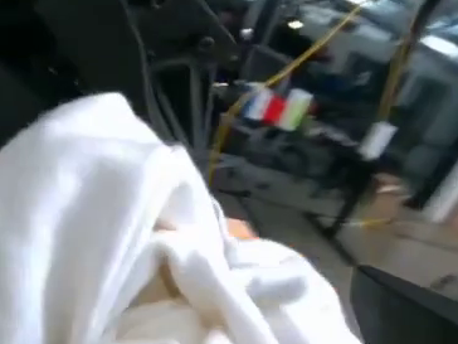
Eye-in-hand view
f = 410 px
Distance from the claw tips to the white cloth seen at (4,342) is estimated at 0.059 metres.
